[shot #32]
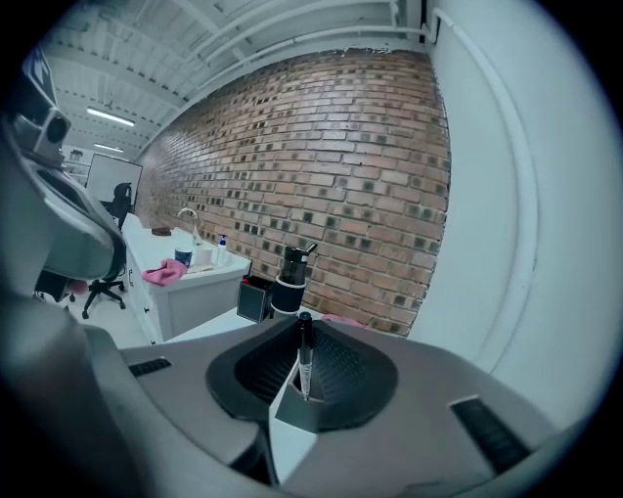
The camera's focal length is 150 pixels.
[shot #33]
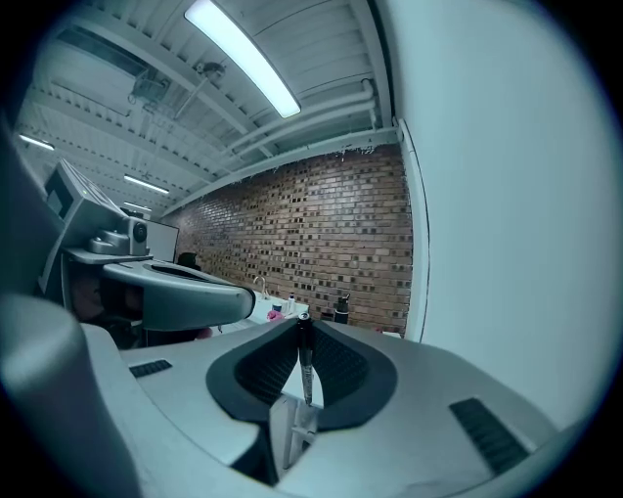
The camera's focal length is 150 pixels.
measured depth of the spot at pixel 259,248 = 169.7 centimetres
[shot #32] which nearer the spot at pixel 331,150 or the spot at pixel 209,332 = the spot at pixel 209,332
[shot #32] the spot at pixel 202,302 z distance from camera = 52.9 centimetres
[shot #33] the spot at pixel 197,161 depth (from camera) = 224.3 centimetres
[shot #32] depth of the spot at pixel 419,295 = 50.5 centimetres
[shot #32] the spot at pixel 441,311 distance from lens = 35.4 centimetres
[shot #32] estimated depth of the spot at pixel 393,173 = 52.9 centimetres
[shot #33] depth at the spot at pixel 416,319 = 63.0 centimetres
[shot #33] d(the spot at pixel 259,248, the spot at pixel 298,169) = 105.7 centimetres
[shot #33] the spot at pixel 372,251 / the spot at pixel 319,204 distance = 68.6 centimetres
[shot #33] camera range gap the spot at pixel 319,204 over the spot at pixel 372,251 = 28.1 centimetres
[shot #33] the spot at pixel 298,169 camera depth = 164.4 centimetres
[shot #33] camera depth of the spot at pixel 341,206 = 133.8 centimetres
